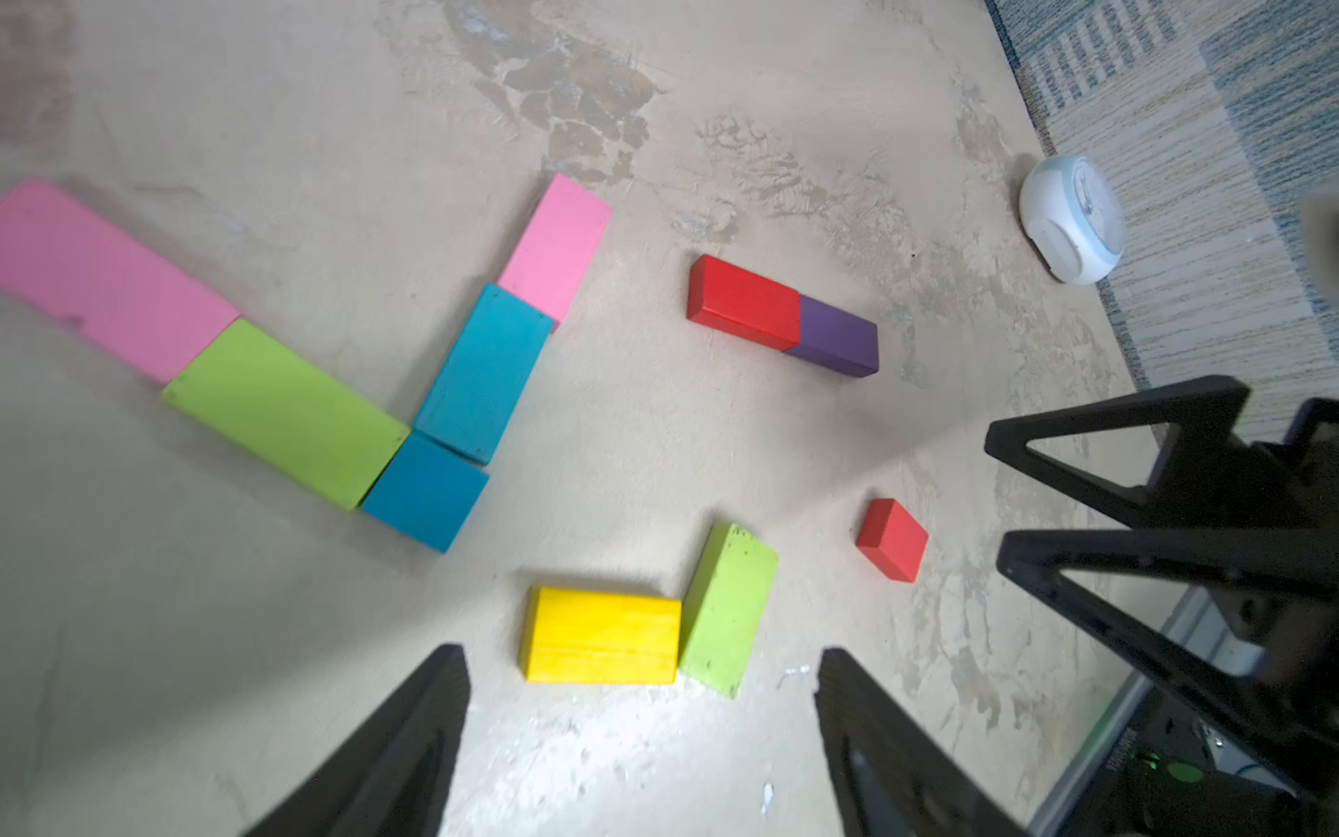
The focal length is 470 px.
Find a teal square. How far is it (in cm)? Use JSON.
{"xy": [426, 494], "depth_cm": 15.6}
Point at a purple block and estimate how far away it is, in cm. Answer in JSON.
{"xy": [834, 337], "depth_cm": 25.9}
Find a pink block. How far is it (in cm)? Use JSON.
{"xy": [102, 279], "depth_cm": 13.1}
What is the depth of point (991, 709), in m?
0.28
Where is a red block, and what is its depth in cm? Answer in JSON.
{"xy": [743, 300], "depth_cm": 23.4}
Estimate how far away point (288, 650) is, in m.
0.14
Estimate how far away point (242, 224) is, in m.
0.16
